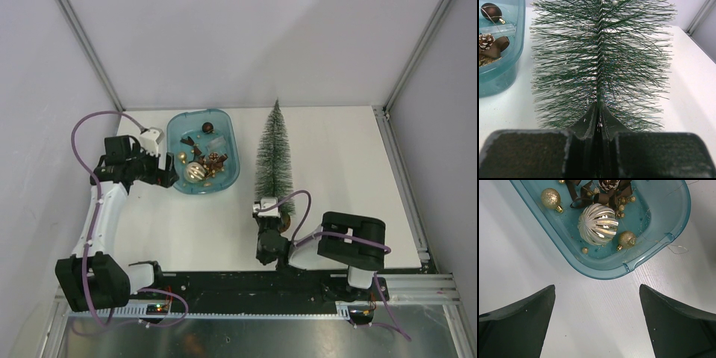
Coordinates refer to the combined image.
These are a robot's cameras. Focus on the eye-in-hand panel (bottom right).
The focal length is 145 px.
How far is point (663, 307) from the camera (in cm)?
9.4
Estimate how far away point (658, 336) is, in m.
0.103
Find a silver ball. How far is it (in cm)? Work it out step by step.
Location: (597, 223)
Edges: (589, 244), (606, 206)
Apparent span = sqrt((606 - 589)**2 + (244 - 206)**2) = 42 px
Physical span ~ 7.3 cm
Depth = focal length * physical span / apparent span = 145 * 7.3 / 42 = 25.2 cm
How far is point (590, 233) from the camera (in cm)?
25.3
